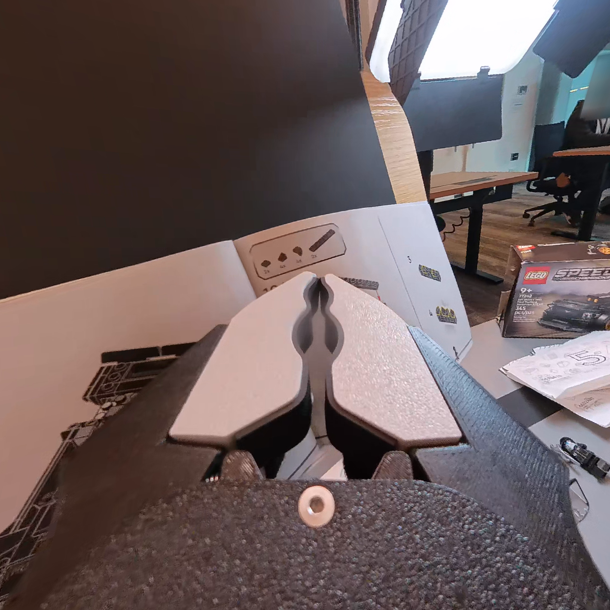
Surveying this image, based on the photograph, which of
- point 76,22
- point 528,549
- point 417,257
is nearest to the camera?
point 528,549

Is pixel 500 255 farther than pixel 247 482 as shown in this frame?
Yes

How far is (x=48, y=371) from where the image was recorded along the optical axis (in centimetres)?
11.0

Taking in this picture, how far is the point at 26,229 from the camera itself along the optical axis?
0.118 metres

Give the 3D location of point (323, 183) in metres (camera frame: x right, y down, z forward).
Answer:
(0.014, -0.079, 0.192)

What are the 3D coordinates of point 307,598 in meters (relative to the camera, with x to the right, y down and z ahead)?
(0.001, 0.039, 0.041)

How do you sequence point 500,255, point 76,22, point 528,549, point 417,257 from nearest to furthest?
point 528,549, point 76,22, point 417,257, point 500,255

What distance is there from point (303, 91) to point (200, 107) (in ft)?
0.232

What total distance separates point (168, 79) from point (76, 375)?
13.7 cm

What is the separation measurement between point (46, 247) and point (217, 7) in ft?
0.489

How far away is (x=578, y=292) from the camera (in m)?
0.410

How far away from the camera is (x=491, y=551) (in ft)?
0.143

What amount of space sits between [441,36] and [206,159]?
31.0cm

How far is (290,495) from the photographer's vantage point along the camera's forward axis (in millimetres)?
51

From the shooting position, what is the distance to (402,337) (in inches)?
3.51

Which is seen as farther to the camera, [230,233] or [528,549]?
[230,233]

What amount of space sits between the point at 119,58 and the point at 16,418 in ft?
0.487

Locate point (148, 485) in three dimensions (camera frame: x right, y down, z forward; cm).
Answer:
(-2.8, 3.3, 5.8)

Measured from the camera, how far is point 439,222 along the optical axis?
218.8 centimetres

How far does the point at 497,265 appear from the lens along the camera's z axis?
2353 mm

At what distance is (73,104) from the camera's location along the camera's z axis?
12.6 cm

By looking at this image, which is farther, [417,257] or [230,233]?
[417,257]

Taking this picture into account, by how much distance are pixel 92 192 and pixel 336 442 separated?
0.443ft
